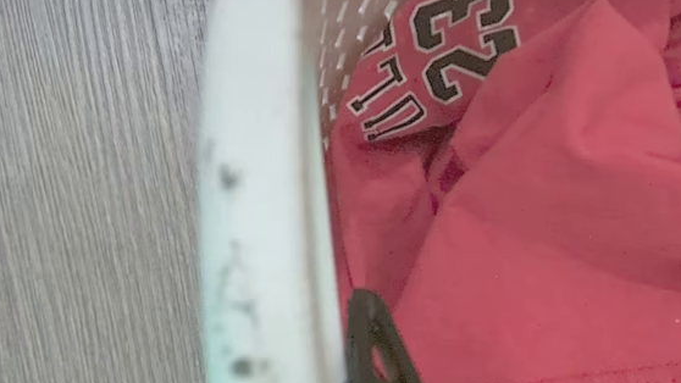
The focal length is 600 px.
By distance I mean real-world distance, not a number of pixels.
### How distant is point <118, 111> from point <609, 294>? Tell me briefly.
~7.6 inches

### Estimate how far from the lens point <437, 306> is. Tell me briefly.
Approximately 5.9 inches.

### What's the distance from my viewpoint to point <118, 111>? Tell me briefly.
Point <118, 111> sits about 9.6 inches away.

### Looking at this photo, what's the depth of point <77, 94>? Tell me briefly.
It's 9.5 inches away.

### Need the camera-distance difference: point <175, 289> minus point <609, 294>. Tell me briefly.
My estimate is 3.5 inches.

### does point <601, 254> sit closer to the lens than point <137, 366> does
yep

### Roughly how far is point <437, 306> from point <137, 366> in the actual scene? Tell me briefly.
Around 5.6 inches.

### Taking depth into account, what's the distance between point <175, 289> and point <77, 94>? Tell me briefly.
About 3.5 inches.

